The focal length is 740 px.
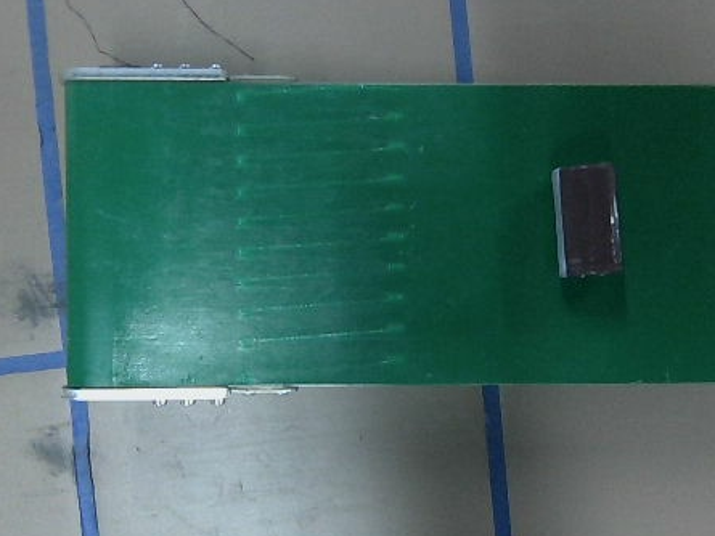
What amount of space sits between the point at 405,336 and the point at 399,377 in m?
0.021

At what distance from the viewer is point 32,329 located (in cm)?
43.1

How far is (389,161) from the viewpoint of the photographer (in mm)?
371

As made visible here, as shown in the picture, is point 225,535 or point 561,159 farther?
point 225,535

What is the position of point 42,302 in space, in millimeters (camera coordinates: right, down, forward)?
(-182, 20, 432)

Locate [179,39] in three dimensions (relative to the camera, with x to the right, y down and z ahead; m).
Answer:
(-0.103, -0.132, 0.436)

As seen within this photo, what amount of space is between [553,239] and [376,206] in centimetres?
9.0

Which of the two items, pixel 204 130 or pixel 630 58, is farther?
pixel 630 58

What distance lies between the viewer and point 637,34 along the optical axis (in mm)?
444

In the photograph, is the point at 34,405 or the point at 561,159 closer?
the point at 561,159

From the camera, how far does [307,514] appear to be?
43.4 centimetres

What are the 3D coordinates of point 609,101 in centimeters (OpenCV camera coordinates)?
(12.7, -8.3, 37.6)

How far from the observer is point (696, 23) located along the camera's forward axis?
445mm

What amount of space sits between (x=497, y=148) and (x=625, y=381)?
13.3 cm

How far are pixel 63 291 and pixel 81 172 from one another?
97mm

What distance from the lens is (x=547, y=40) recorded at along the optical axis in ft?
1.450

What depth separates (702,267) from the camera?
1.228 feet

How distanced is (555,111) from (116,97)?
0.216 meters

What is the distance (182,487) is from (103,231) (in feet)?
0.533

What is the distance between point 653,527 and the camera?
44.0cm

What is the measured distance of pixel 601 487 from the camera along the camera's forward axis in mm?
439
